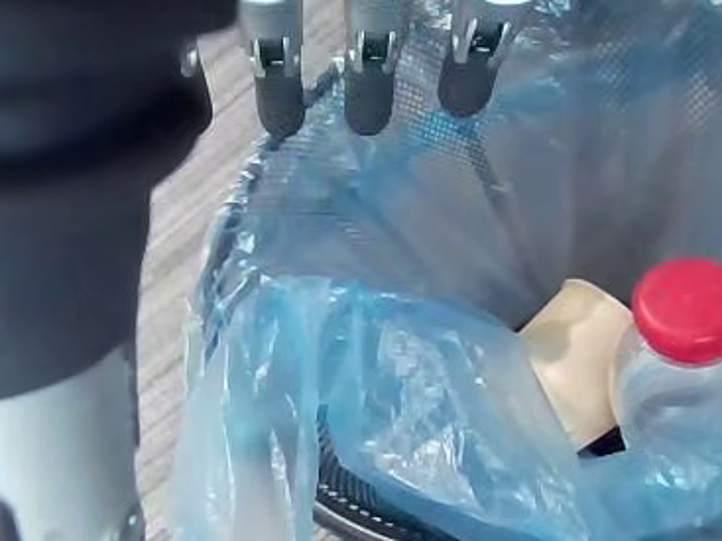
Query: Relative to the camera, is the spot at [122, 97] nearer than the spot at [286, 63]? Return a boolean.
Result: True
Query: What's the extra depth of the spot at [589, 65] beyond the spot at [97, 317]? Use a full sentence.
Result: Along the viewing axis, the spot at [589, 65] lies beyond the spot at [97, 317] by 8.4in.
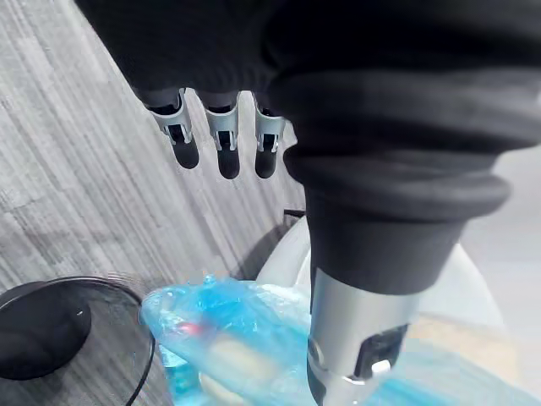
Query: Relative to the camera, is the spot at [118, 245] nearer than the spot at [496, 353]? Return a boolean.
Result: True
Query: What's the extra depth of the spot at [453, 290] beyond the spot at [488, 358]? Use a full sentence.
Result: Along the viewing axis, the spot at [453, 290] lies beyond the spot at [488, 358] by 8.4in.
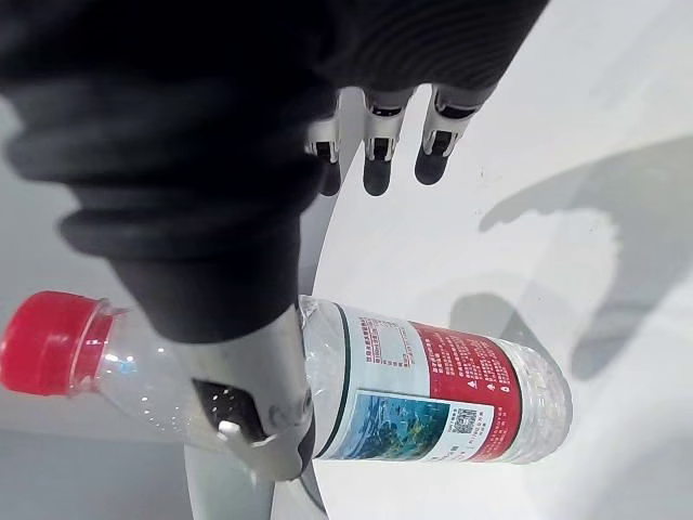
Query: Relative to the camera, is the spot at [383, 132] nearer than the spot at [205, 102]? Return a boolean.
Result: False
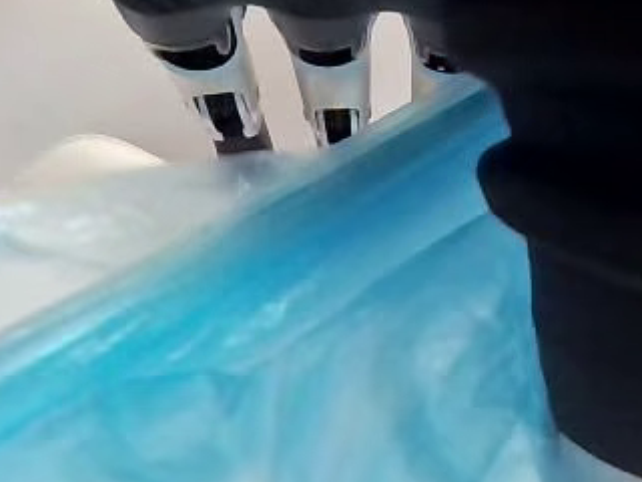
Query: Relative to the camera, is the spot at [237, 1] nearer than the spot at [324, 131]? Return a boolean.
Result: True
